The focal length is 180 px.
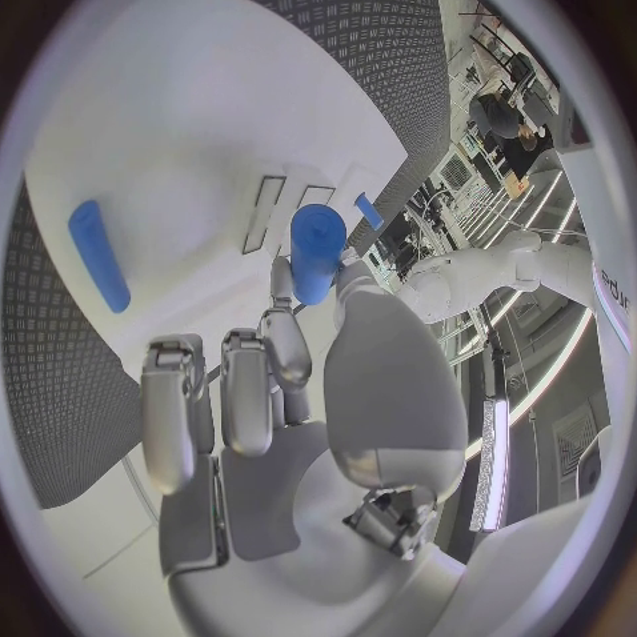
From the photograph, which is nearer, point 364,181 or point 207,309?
point 207,309

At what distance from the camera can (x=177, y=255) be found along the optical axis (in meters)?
0.09

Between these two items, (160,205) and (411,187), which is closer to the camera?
(160,205)

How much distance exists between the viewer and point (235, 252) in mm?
139

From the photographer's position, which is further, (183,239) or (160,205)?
(183,239)

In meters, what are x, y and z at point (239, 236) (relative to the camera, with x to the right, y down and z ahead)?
(-0.063, -0.052, 0.129)

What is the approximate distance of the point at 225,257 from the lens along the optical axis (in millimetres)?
135

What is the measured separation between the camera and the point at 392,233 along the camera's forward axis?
5.333 feet

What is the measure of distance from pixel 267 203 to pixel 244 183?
0.80 inches

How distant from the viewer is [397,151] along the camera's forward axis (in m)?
0.21

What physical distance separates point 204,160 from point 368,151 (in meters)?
0.17

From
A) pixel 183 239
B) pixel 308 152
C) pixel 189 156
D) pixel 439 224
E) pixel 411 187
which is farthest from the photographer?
pixel 439 224

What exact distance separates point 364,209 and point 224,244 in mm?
185

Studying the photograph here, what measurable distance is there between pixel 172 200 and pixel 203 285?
78 mm

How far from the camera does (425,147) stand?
0.27 m

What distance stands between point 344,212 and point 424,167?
1.137 ft

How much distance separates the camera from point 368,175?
0.665ft

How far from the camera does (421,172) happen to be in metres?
0.38

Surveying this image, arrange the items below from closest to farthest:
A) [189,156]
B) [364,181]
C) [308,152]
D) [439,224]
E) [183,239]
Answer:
1. [189,156]
2. [183,239]
3. [308,152]
4. [364,181]
5. [439,224]

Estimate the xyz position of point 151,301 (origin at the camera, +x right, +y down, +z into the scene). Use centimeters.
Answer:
(-12.1, -1.0, 9.5)

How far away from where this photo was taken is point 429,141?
0.849 ft

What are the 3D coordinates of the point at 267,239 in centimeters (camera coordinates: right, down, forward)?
(-4.4, -5.5, 14.6)

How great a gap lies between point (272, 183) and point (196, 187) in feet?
0.15
